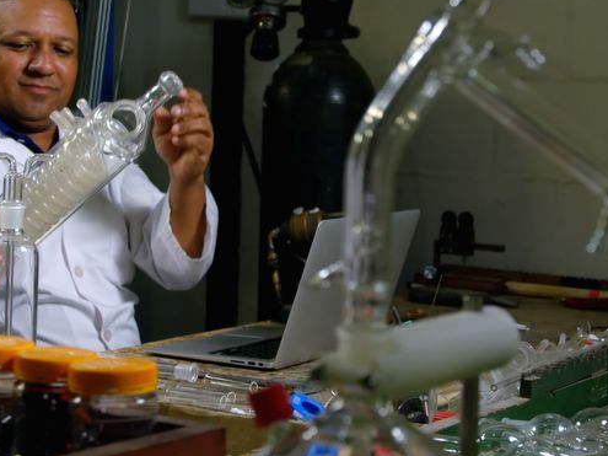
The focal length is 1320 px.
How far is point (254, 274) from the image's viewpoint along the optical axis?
355 cm

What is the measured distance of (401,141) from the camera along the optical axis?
81cm

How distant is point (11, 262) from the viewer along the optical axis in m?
1.69

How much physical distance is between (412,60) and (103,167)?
1457mm

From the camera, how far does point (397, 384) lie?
2.69 ft

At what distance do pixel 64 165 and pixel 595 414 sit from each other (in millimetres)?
952

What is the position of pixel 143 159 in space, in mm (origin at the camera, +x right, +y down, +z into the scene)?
(-446, -192, 3691)

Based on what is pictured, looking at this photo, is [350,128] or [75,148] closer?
[75,148]

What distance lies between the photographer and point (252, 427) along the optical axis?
1668mm

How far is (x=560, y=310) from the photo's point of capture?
2.72m

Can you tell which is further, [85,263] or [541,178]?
[541,178]

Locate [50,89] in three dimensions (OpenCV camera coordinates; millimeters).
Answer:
(-488, -268, 2567)

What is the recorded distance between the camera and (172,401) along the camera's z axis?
177 centimetres

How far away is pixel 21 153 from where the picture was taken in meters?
2.52

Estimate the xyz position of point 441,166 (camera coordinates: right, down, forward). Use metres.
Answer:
(0.34, -0.15, 3.25)

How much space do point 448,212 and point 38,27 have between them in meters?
1.07

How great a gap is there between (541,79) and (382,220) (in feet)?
7.64

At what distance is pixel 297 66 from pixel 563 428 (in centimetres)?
153

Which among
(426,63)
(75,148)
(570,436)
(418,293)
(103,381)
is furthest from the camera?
(418,293)

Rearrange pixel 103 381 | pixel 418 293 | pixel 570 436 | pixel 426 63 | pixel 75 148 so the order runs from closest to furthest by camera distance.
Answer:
pixel 426 63
pixel 103 381
pixel 570 436
pixel 75 148
pixel 418 293

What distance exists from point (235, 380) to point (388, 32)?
62.2 inches

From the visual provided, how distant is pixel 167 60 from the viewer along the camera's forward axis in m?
3.64

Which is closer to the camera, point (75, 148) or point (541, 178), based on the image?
point (75, 148)
